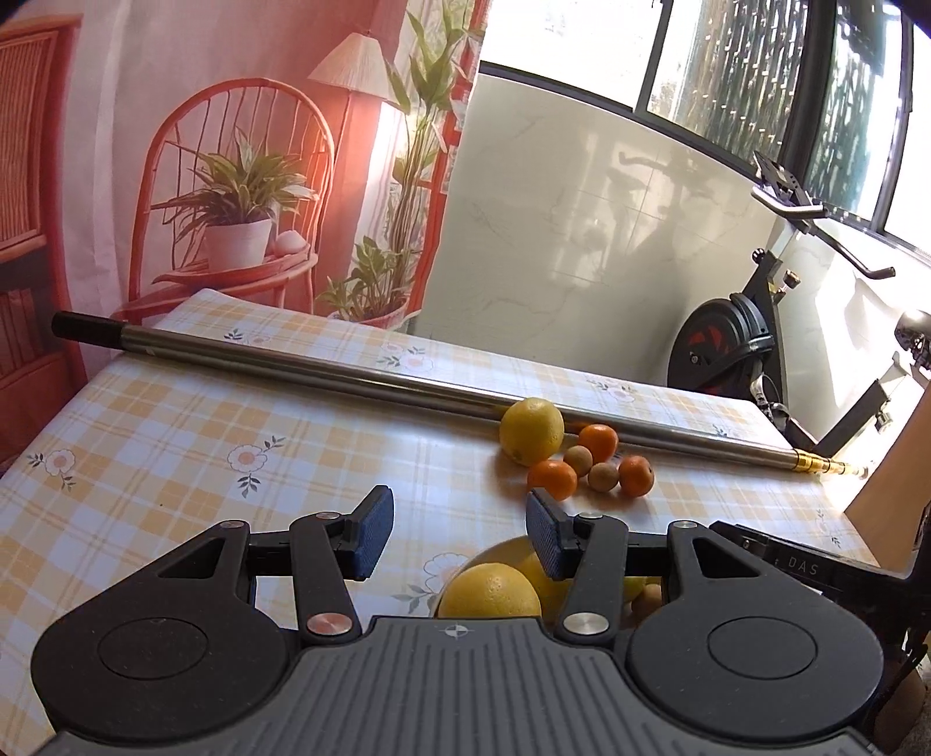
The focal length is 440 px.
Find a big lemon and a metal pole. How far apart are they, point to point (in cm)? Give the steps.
Big lemon: at (531, 431), depth ≈ 35.6 cm
Metal pole: at (179, 348), depth ≈ 37.0 cm
Difference across the image ≈ 34.8 cm
Depth difference = 37.0 - 35.6 = 1.4 cm
Straight-line distance = sqrt(difference across the image^2 + depth difference^2) = sqrt(34.8^2 + 1.4^2) = 34.8 cm
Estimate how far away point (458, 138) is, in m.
1.072
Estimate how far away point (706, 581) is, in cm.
6.5
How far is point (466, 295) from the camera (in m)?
1.486
